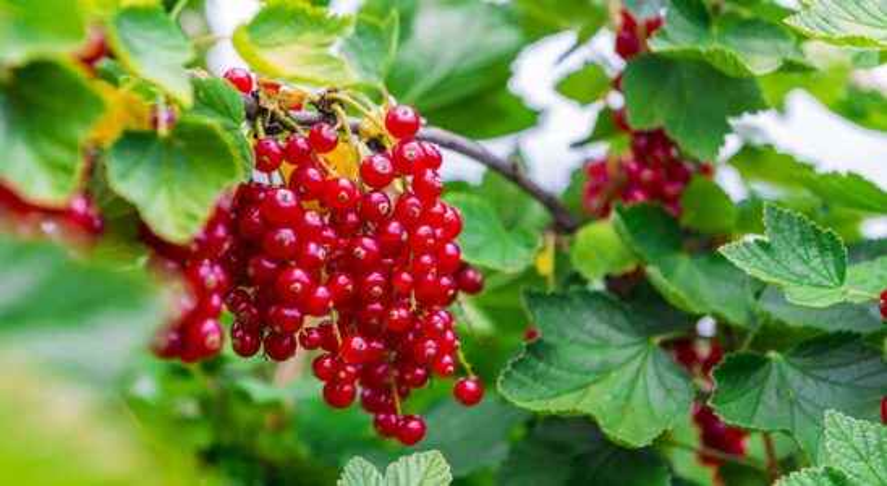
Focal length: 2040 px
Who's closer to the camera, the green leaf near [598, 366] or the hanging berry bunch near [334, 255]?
The hanging berry bunch
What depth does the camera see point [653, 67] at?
27.1 inches
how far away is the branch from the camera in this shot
25.4 inches
